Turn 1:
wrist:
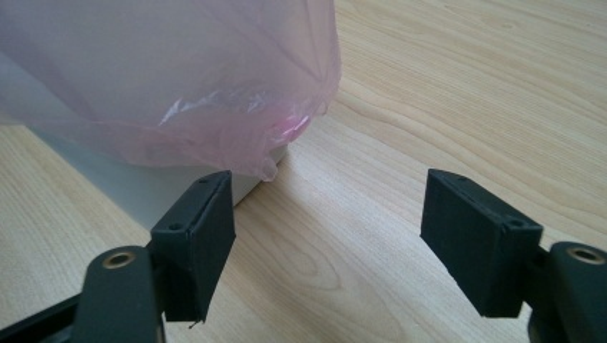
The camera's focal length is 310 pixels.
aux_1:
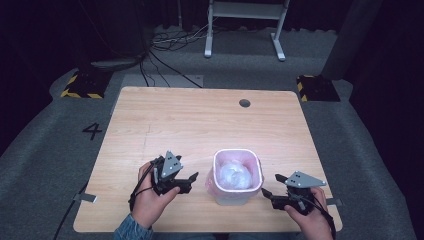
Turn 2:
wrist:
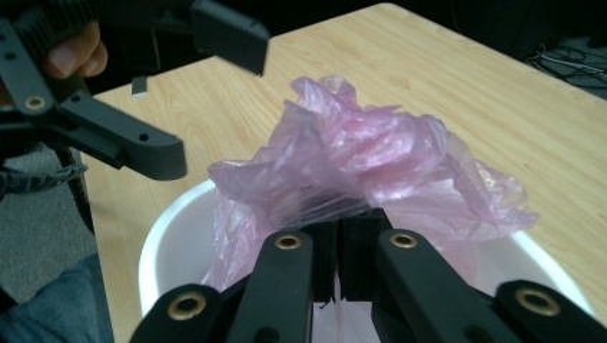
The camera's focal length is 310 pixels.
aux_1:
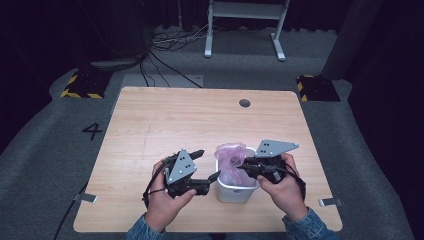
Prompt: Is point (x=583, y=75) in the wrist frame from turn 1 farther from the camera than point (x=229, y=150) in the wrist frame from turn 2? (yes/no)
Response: No

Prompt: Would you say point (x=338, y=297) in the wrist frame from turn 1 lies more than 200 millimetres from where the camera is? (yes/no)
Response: No

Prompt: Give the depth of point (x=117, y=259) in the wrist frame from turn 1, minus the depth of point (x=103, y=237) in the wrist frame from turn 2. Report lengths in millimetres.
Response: -232 millimetres

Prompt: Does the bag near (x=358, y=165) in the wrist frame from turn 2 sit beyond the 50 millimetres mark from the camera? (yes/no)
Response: Yes

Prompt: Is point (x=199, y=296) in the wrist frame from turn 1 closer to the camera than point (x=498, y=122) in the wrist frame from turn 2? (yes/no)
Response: Yes

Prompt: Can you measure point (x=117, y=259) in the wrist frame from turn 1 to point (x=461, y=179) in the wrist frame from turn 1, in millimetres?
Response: 94 millimetres

